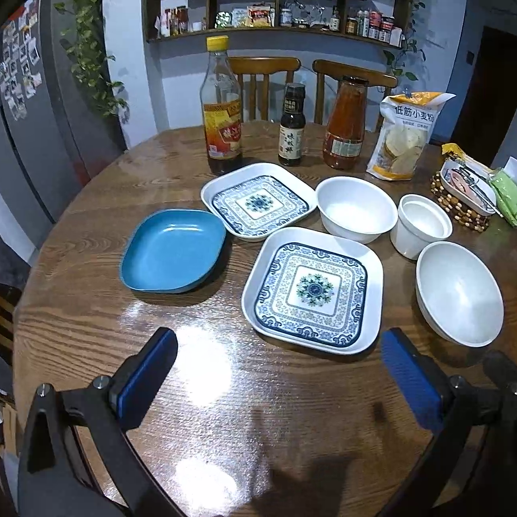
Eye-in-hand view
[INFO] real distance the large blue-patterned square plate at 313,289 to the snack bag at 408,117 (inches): 14
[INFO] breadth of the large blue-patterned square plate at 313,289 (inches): 6
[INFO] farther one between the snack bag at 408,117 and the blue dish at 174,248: snack bag
